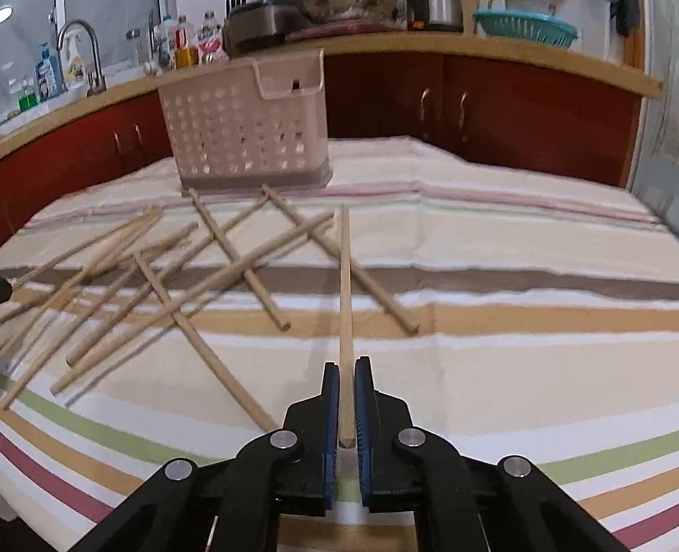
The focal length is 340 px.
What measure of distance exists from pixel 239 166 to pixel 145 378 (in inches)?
9.82

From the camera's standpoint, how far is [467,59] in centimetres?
50.6

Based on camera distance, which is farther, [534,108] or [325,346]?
[534,108]

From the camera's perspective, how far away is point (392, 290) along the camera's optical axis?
205 mm

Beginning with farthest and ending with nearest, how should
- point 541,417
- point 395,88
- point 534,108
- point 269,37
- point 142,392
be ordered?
1. point 269,37
2. point 395,88
3. point 534,108
4. point 142,392
5. point 541,417

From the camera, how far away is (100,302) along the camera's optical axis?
218 mm

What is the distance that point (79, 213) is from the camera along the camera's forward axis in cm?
40.1

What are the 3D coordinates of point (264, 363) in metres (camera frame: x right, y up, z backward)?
(-0.039, -0.046, -0.170)

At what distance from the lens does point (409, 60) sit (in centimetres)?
57.7

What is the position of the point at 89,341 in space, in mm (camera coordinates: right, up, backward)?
(-172, -43, -183)

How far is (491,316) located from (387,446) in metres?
0.129

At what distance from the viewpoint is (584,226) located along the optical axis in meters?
0.264

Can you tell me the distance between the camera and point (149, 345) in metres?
0.183

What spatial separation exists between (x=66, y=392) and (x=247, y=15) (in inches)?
48.64

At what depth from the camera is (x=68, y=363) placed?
0.545 feet

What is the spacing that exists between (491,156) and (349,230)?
1.558 feet

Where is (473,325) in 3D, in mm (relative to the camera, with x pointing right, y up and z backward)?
(74, -27, -177)

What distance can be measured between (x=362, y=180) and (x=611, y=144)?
473 millimetres

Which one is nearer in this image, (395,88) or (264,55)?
(395,88)

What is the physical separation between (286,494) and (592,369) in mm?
170

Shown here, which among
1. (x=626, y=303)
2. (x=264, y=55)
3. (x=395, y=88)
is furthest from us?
(x=264, y=55)

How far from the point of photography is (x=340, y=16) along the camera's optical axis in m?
0.803

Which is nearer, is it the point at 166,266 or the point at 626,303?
the point at 626,303
